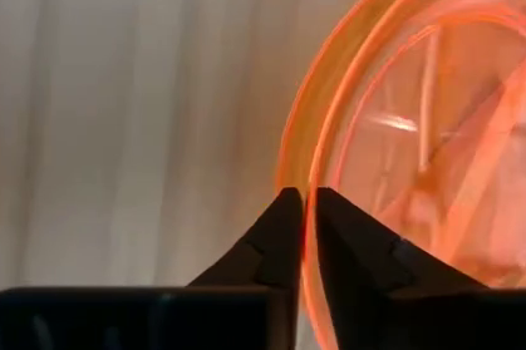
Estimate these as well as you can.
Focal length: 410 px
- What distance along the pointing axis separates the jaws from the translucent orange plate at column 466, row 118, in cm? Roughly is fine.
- Looks like 5 cm.
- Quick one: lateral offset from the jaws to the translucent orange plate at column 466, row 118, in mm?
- Just about 60 mm right.
